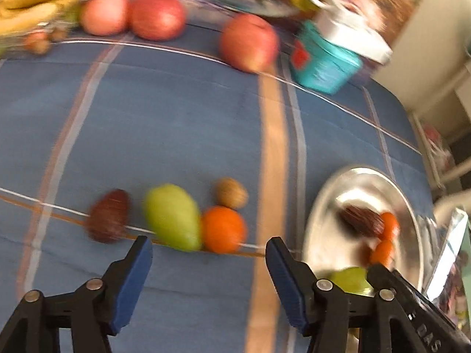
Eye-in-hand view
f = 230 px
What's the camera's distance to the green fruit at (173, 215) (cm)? 15.4 centimetres
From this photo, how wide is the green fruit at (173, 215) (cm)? 3.9 centimetres
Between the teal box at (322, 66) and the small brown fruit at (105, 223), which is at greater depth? the teal box
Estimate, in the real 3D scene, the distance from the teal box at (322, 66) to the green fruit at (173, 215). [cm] 27.0 centimetres
